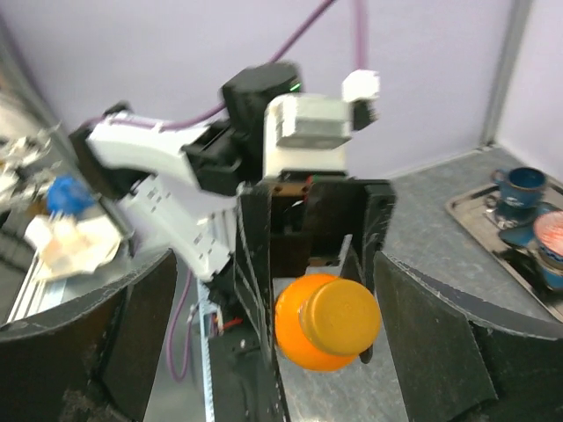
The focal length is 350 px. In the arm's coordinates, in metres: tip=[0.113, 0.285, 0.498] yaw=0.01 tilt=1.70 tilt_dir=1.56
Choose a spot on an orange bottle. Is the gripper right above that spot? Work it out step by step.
Orange bottle: pixel (327, 321)
Where the gripper would land: (301, 348)
Offset right in the picture ≈ 0.018 m
Offset up in the picture ≈ -0.002 m
Picture right, in the arm's axes = (cos(yaw), sin(yaw)) = (cos(0.01), sin(0.01)) = (1.000, 0.010)
Picture up, in the arm's axes = (-sin(yaw), cos(yaw)) = (-0.010, 1.000)
Move = offset right * picture right + offset up * picture up = 0.018 * (1.000, 0.010) + (-0.002) * (-0.010, 1.000) = (0.018, -0.002) m
Goal = tip + move = (0.113, 0.285) + (0.018, -0.002) = (0.131, 0.283) m
Distance to move = sqrt(0.018^2 + (-0.002)^2) = 0.018 m
Lined up (within 0.02 m)? 0.018 < 0.02, so yes
